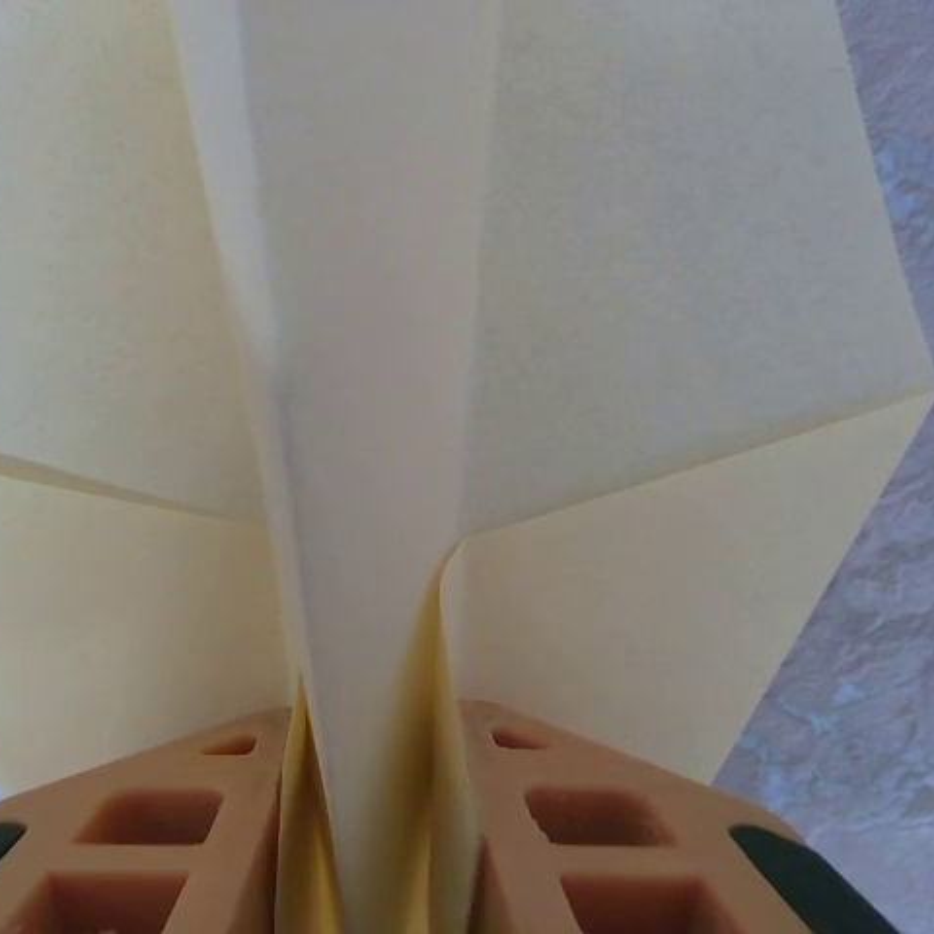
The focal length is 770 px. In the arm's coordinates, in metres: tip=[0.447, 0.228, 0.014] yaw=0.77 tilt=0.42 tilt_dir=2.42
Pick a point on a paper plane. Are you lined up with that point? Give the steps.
Paper plane: pixel (337, 292)
Spot straight below the gripper: (376, 738)
Error right in the image ≈ -0.004 m
Error up in the image ≈ 0.054 m
Image right, in the arm's axes = (cos(yaw), sin(yaw)) = (cos(0.77), sin(0.77)) = (0.718, 0.696)
Image up, in the arm's axes = (-sin(yaw), cos(yaw)) = (-0.696, 0.718)
Move = error right × image right + error up × image up = -0.004 × (0.718, 0.696) + 0.054 × (-0.696, 0.718) = (-0.040, 0.036) m
Goal = tip + move = (0.447, 0.228) + (-0.040, 0.036) = (0.407, 0.264) m
Length of the move = √((-0.040)² + 0.036²) = 0.054 m
Lined up (within 0.02 m)? 0.054 ≥ 0.02, so no
